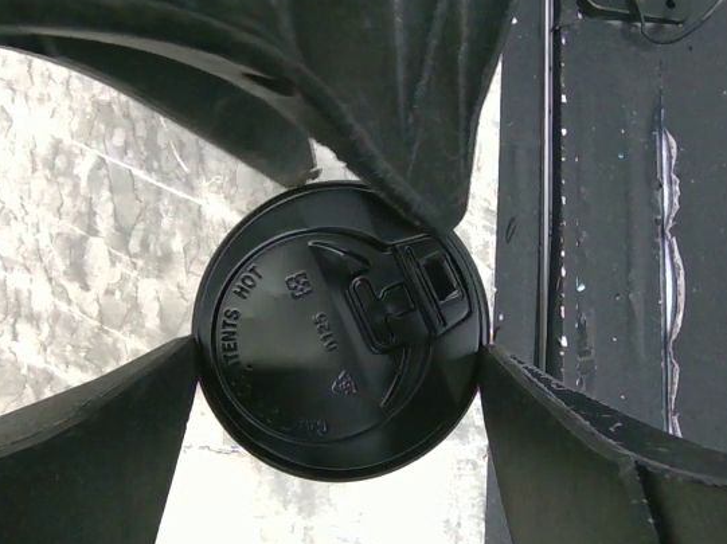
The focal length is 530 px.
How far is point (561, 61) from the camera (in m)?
0.311
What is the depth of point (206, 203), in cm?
27.3
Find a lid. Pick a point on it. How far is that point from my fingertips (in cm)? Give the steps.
Where the fingertips would meet: at (337, 356), depth ≈ 14.9 cm
Lid: at (340, 317), depth ≈ 14.6 cm
Forward = object depth − fingertip depth = 14.6 − 14.9 = -0.3 cm
Right of the fingertips ≈ 0.1 cm
Down from the fingertips ≈ -1.1 cm
Distance = √(forward² + right² + down²) = √((-0.3)² + 0.1² + (-1.1)²) = 1.1 cm
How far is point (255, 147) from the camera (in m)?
0.163
